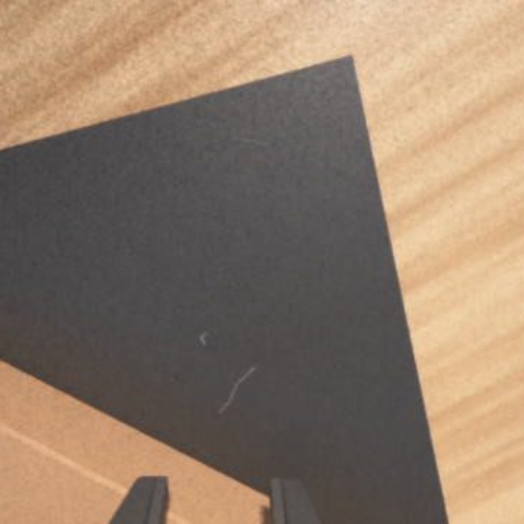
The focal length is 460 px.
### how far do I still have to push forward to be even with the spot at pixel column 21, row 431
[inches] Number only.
0.3

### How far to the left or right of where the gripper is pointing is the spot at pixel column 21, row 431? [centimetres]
left 4.1

